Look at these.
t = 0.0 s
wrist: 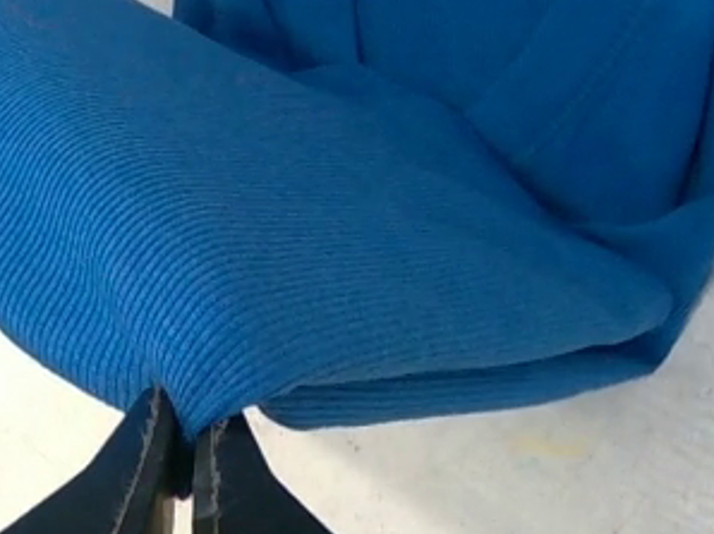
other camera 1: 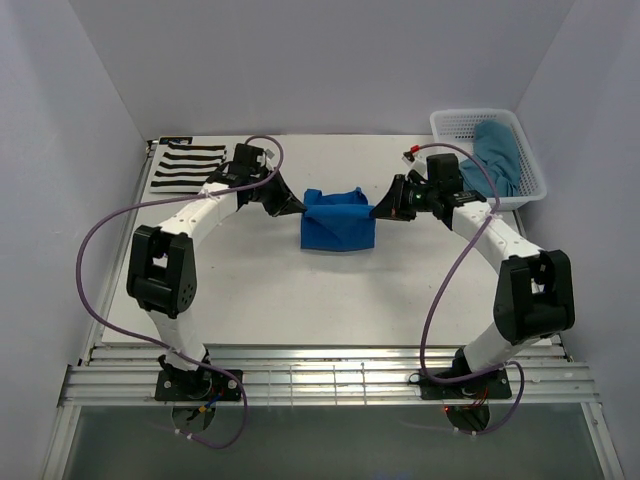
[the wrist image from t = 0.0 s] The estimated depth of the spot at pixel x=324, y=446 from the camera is 32.3 cm.
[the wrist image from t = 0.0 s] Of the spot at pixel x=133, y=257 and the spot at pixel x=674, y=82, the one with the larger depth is the spot at pixel x=674, y=82.
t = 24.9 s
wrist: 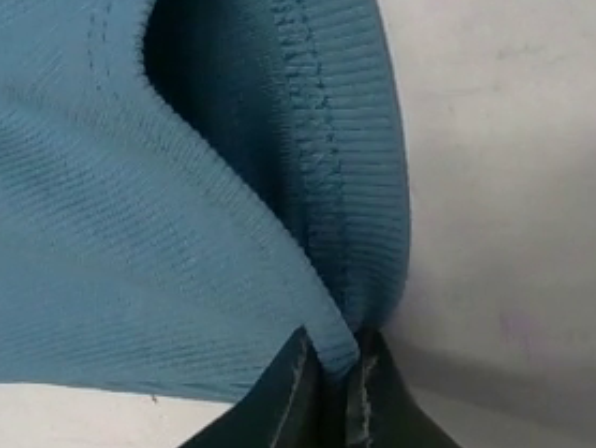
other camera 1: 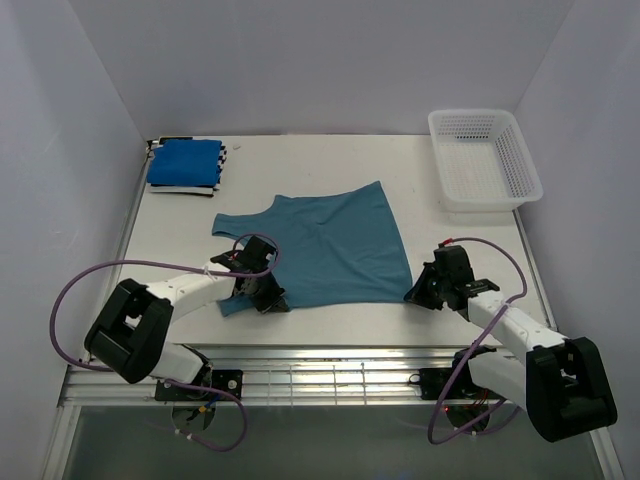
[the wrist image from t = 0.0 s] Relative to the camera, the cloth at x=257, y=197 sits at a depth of 16.0 cm.
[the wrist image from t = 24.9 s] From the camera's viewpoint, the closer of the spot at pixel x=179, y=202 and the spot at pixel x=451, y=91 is the spot at pixel x=451, y=91.
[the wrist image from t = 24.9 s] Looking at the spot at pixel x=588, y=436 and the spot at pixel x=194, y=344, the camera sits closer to the spot at pixel x=588, y=436.
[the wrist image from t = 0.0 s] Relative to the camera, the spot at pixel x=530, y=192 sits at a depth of 25.5 cm.
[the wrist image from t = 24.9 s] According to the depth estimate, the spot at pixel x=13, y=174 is 17.2 cm from the camera.
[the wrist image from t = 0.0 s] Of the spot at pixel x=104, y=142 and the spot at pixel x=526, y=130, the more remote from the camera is the spot at pixel x=526, y=130.
